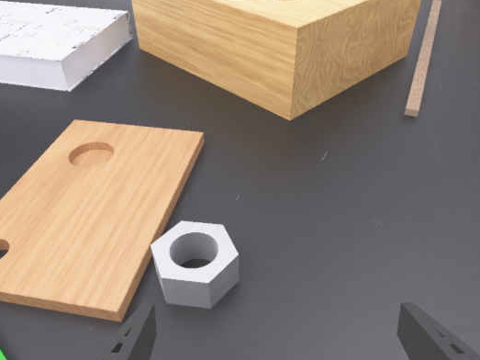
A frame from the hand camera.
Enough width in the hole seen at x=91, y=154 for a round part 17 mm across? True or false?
true

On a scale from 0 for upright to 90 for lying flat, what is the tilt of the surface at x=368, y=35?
0°

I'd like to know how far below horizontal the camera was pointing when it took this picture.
38°

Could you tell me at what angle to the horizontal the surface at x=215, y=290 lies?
90°

